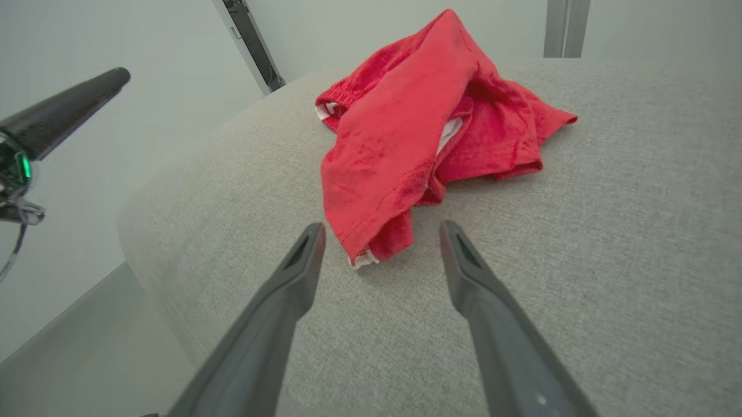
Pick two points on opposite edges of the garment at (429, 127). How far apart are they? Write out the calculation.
True span ≈ 16.0 cm
Edge pixels: (323, 189), (510, 80)
Span in pixels = √((510 - 323)² + (189 - 80)²) = 216 px
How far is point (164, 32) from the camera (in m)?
0.74
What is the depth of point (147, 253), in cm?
32.8
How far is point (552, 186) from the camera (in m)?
0.19
